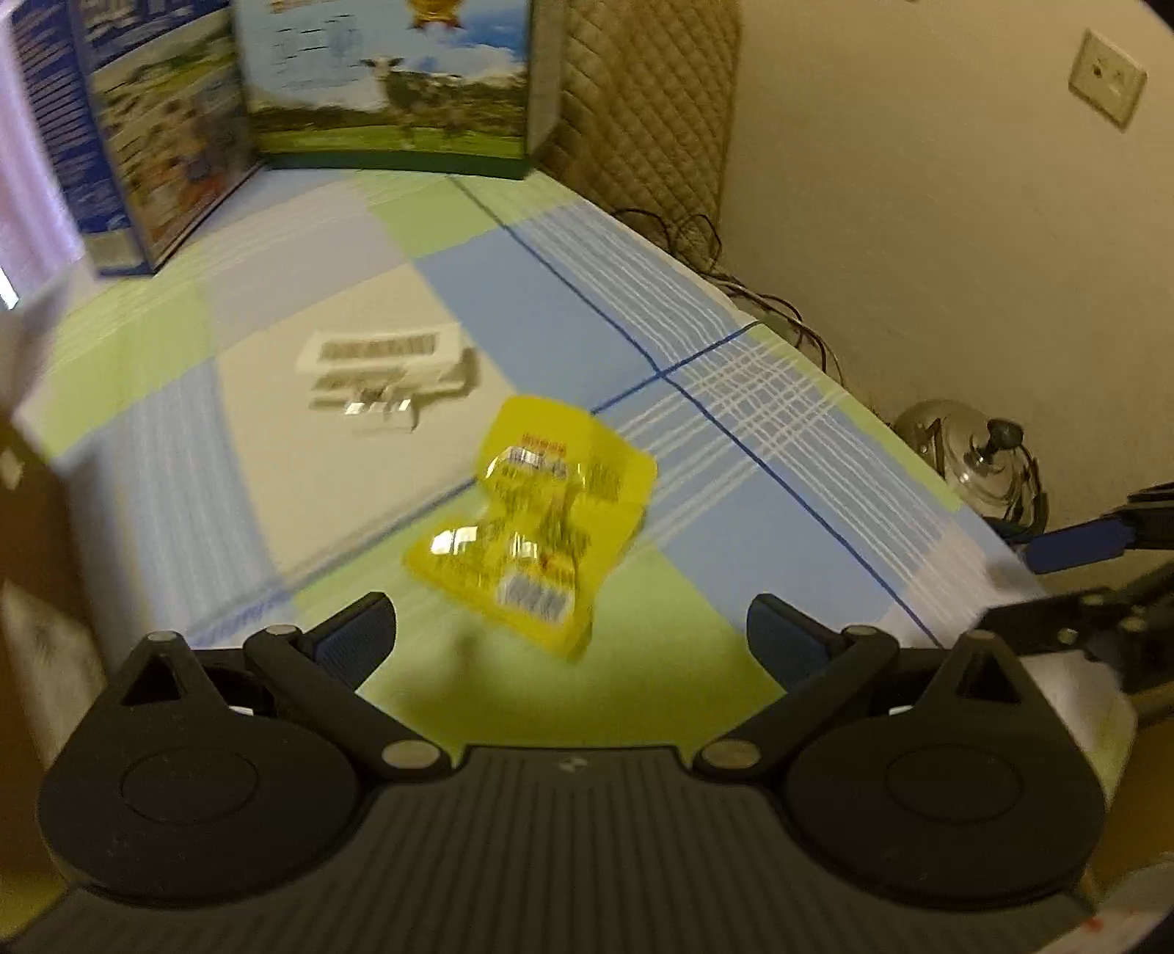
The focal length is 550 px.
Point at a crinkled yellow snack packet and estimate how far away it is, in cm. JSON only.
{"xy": [540, 522], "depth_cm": 22.2}
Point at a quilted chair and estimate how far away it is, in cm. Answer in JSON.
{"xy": [646, 96], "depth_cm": 59.2}
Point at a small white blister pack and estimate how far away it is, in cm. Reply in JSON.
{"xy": [382, 368], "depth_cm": 24.4}
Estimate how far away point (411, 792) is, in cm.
5.2
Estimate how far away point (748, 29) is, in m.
0.58
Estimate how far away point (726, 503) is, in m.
0.25
